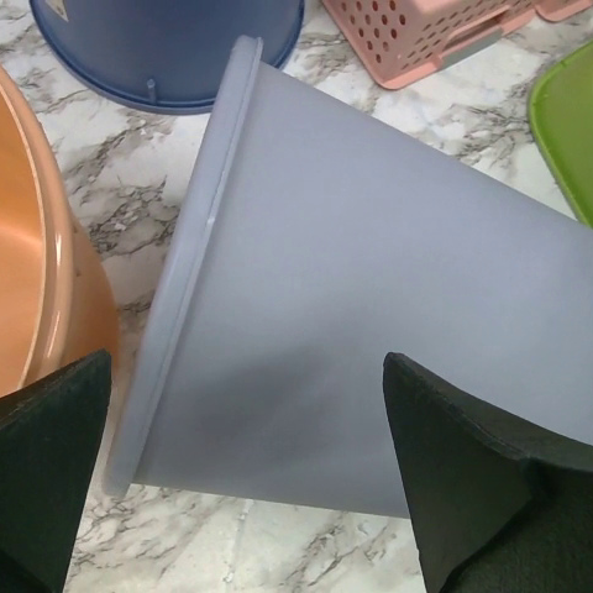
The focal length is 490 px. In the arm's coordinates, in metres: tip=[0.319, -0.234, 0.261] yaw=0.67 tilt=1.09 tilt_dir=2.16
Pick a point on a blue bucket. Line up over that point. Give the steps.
Blue bucket: pixel (150, 54)
Spot straight below the gripper: (213, 390)
Offset right in the picture ≈ -0.056 m
Offset up in the picture ≈ 0.246 m
Picture right, in the arm's axes = (cos(yaw), sin(yaw)) = (cos(0.67), sin(0.67)) = (0.784, 0.621)
Picture up, in the arm's axes = (-sin(yaw), cos(yaw)) = (-0.621, 0.784)
Move = offset right * picture right + offset up * picture up = -0.056 * (0.784, 0.621) + 0.246 * (-0.621, 0.784) = (-0.197, 0.158) m
Goal = tip + move = (0.319, -0.234) + (-0.197, 0.158) = (0.122, -0.076) m
Length of the move = sqrt((-0.197)^2 + 0.158^2) = 0.253 m
Lined up already (within 0.02 m)? 0.253 >= 0.02, so no
